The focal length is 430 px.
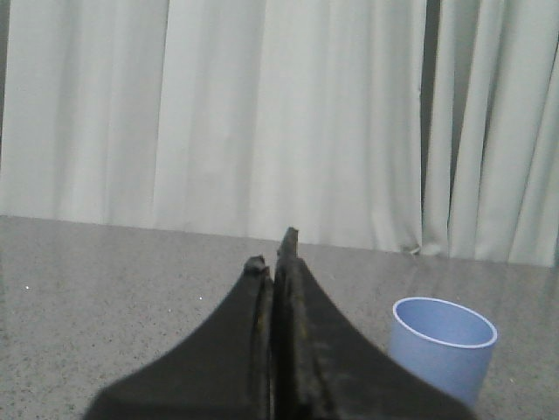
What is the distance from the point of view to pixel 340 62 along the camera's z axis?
0.769m

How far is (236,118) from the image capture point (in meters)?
0.786

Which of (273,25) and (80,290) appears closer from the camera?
(80,290)

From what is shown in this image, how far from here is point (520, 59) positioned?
2.551 feet

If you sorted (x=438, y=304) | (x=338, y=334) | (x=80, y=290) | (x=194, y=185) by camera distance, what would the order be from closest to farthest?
(x=338, y=334), (x=438, y=304), (x=80, y=290), (x=194, y=185)

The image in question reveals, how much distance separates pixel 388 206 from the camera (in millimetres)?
832

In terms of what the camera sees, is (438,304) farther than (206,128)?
No

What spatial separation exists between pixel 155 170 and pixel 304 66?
336 mm

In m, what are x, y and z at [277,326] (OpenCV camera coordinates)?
(-0.001, 0.034, 0.107)

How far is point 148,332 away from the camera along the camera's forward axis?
0.474m

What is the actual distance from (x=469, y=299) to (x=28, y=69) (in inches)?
32.94

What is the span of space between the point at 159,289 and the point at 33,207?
40.3cm

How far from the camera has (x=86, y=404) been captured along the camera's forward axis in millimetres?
357

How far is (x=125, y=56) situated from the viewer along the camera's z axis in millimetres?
762

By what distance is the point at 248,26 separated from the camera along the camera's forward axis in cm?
76.3

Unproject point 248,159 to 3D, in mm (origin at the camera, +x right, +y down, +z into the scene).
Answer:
(-60, -58, 810)

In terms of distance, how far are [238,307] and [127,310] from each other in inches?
18.70

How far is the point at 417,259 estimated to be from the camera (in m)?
0.812

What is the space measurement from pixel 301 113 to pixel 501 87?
37.1cm

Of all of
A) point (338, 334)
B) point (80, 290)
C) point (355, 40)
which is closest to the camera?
point (338, 334)

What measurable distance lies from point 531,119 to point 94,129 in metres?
0.804

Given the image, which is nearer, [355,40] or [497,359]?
[497,359]

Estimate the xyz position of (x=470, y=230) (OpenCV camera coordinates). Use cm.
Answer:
(37.1, 7.8, 84.1)
